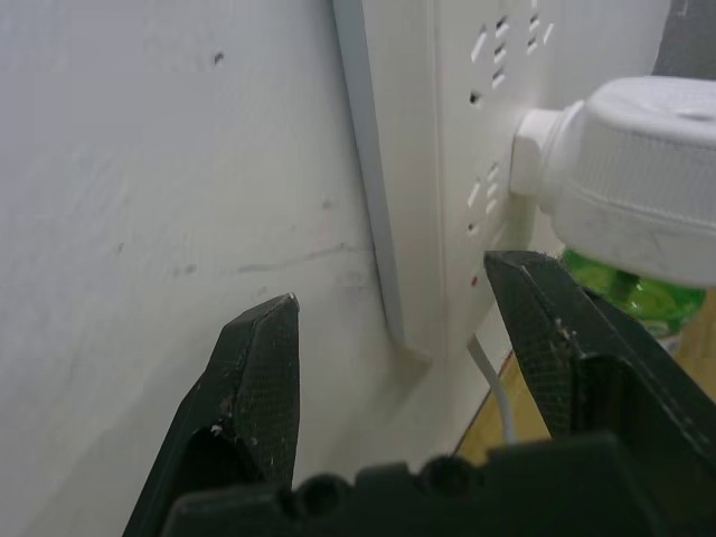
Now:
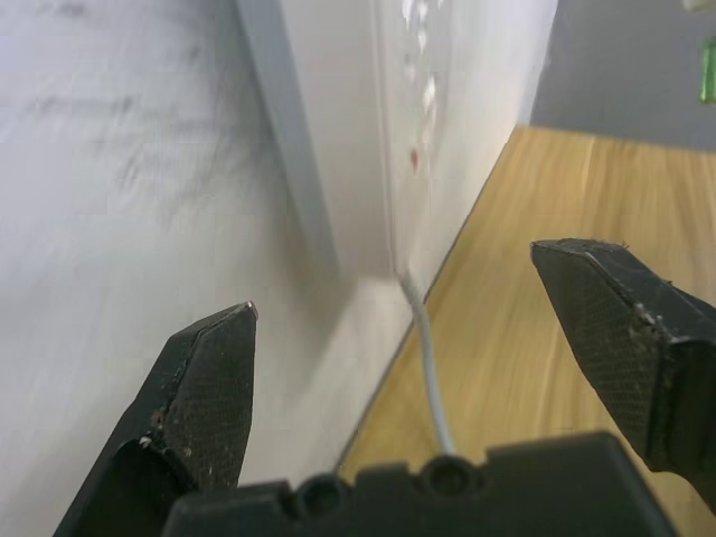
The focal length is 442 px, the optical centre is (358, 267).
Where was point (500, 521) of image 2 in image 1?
on the gripper
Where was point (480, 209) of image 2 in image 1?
hidden
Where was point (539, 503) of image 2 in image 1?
on the gripper
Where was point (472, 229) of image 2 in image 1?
hidden
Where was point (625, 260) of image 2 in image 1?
on the gripper
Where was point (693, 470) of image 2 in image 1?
on the gripper
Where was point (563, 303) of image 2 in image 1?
on the gripper
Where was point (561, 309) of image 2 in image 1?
on the gripper
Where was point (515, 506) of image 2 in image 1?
on the gripper
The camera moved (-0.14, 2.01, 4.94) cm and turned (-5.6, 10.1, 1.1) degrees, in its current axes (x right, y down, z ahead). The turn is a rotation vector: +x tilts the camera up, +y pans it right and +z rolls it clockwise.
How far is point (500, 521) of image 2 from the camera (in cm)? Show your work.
Same point in image 1: it moves with the camera, so can't triangulate
Depth ~ 5.0 cm
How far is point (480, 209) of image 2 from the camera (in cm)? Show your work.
Same point in image 1: hidden, so can't triangulate
Depth ~ 42.2 cm
